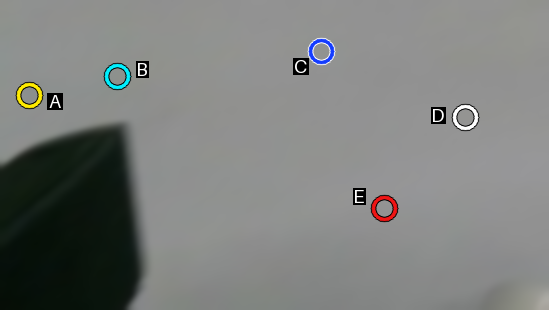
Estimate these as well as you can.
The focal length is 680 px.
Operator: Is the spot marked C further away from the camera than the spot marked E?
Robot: Yes.
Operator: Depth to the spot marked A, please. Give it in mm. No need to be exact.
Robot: 234 millimeters.
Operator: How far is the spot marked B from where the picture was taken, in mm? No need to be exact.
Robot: 238 millimeters.
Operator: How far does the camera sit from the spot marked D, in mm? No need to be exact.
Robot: 221 millimeters.
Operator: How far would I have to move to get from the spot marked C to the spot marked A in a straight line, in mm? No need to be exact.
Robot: 95 millimeters.
